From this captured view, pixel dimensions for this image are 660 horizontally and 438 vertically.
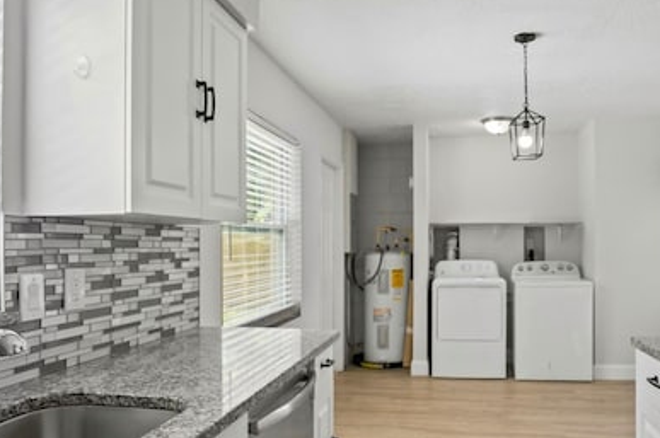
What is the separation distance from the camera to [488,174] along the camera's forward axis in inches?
299

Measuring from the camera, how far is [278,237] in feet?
17.2

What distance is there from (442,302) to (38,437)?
541cm

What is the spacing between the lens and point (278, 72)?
15.6 feet

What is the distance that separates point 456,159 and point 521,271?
4.39ft

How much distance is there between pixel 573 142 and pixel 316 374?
568 centimetres

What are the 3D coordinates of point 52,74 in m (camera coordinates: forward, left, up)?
(1.87, 0.72, 0.38)

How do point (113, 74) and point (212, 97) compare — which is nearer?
point (113, 74)

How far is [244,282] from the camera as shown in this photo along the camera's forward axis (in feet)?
14.1

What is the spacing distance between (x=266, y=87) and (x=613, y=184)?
3700mm

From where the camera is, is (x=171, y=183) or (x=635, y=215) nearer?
(x=171, y=183)

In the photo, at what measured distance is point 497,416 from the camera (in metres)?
5.30

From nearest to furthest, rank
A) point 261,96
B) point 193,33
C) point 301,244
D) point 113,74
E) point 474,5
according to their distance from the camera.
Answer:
point 113,74 → point 193,33 → point 474,5 → point 261,96 → point 301,244

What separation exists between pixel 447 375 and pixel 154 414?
5.41 meters

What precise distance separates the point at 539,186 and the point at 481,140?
735 mm

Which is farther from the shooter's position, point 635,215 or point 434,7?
point 635,215

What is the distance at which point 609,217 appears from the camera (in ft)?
22.0

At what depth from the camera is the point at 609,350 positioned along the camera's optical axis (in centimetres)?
675

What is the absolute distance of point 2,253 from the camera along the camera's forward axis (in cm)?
180

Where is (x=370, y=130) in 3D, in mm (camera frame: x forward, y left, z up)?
(7391, -406, 888)

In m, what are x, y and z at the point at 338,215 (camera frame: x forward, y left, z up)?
(7.01, -0.08, 0.03)

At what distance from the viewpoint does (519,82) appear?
5.21 meters

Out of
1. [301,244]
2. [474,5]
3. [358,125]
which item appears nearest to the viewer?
[474,5]
